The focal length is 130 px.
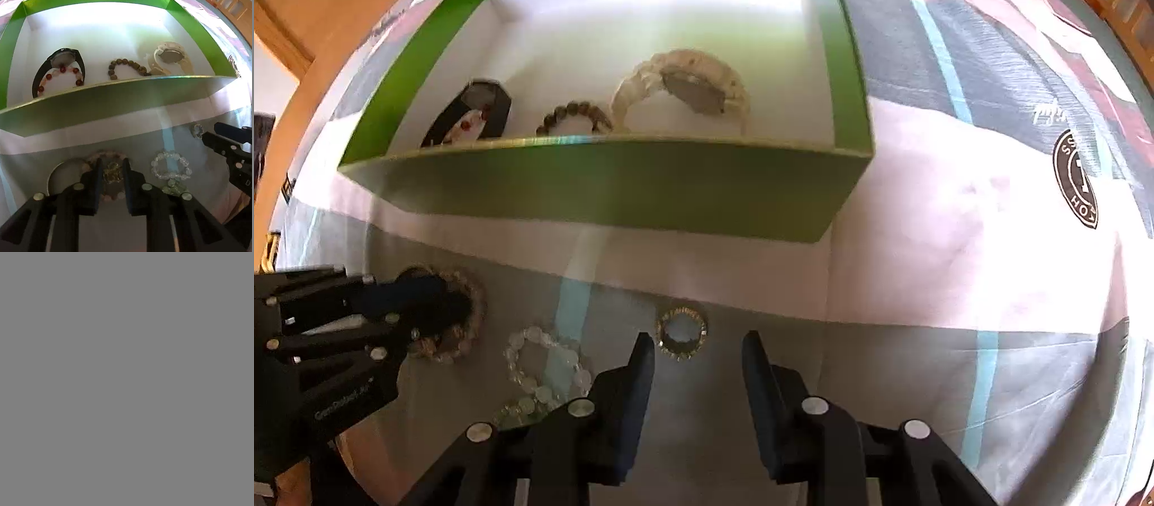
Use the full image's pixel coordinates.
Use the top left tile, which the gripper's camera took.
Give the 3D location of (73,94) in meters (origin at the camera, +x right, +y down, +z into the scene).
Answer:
(-0.030, -0.018, 0.071)

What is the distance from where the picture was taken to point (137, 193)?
73 mm

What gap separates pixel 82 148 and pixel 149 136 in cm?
7.5

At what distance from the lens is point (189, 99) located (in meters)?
0.172

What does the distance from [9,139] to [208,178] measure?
0.897ft

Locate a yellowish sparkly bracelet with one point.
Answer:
[112, 174]

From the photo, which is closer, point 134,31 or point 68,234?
point 68,234

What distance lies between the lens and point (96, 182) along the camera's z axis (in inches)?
3.16

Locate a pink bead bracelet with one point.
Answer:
(105, 157)

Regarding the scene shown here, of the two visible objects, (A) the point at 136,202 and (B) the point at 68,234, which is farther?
(A) the point at 136,202

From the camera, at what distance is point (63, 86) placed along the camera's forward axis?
139mm

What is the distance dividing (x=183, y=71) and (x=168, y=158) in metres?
0.139

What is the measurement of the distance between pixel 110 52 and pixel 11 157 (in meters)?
0.188

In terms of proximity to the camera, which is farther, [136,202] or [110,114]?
[110,114]

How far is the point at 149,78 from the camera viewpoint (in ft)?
0.267

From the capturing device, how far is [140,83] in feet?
0.274

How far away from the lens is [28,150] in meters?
0.113

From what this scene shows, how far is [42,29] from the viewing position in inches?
6.01

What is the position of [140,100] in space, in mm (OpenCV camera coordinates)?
(14, -23, 119)
